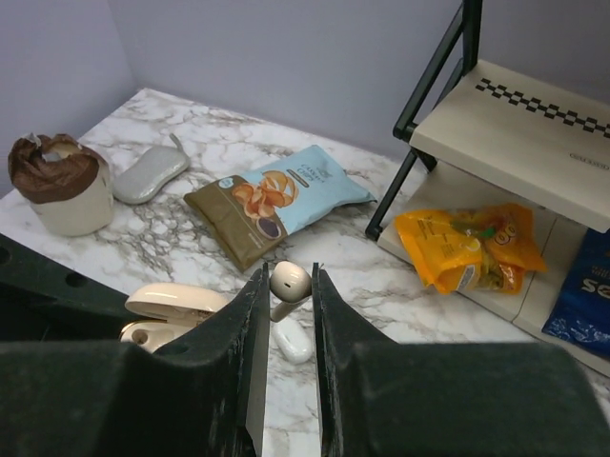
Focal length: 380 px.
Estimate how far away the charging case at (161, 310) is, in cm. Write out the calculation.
Real span: about 4.6 cm
Edge pixels: (120, 335), (201, 288)
Span in pixels = sqrt((201 - 120)^2 + (335 - 288)^2) = 94 px
Distance from the camera = focal length * real span / span in pixels = 380 * 4.6 / 94 = 18.6 cm
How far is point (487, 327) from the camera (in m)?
0.545
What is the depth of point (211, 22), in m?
0.718
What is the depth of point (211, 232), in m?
0.597
